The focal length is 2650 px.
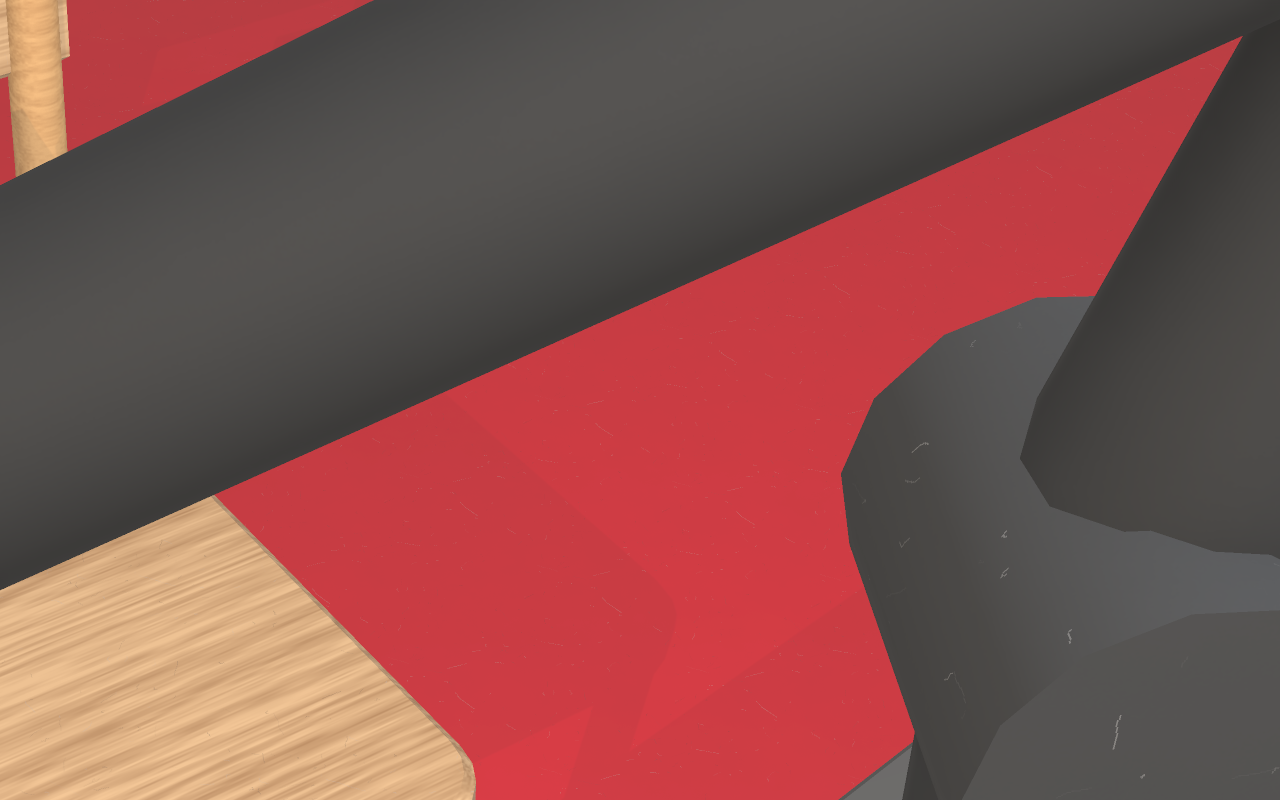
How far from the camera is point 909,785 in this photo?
0.449 meters

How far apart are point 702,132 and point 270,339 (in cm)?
6.7

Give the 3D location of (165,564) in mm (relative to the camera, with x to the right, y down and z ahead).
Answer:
(-251, 87, 1398)

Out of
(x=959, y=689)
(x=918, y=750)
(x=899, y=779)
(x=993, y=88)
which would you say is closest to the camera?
(x=993, y=88)

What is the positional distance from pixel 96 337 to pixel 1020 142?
2.418 meters

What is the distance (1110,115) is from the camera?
2783mm

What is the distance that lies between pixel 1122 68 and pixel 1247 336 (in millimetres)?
46

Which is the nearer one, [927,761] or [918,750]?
[927,761]

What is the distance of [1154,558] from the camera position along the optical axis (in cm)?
38.0

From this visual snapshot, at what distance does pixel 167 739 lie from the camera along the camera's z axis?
4.244 feet

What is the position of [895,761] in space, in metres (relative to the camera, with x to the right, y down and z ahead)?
(0.060, 0.085, 0.620)

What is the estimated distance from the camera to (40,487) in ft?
1.237

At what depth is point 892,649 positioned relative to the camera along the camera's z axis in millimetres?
427

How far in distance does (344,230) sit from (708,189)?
0.162 ft

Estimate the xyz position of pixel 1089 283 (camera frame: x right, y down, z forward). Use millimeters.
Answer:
(428, -111, 2522)

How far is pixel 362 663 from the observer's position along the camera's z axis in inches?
53.05

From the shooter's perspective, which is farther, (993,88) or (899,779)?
(899,779)

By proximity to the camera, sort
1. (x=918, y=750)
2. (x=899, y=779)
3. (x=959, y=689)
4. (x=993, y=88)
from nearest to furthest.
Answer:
(x=993, y=88)
(x=959, y=689)
(x=918, y=750)
(x=899, y=779)

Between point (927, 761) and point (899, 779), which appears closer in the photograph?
point (927, 761)

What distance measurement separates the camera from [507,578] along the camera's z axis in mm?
2114

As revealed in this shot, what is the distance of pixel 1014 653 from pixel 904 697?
0.045m

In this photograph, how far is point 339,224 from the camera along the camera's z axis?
355mm

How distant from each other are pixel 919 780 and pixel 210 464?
0.134m
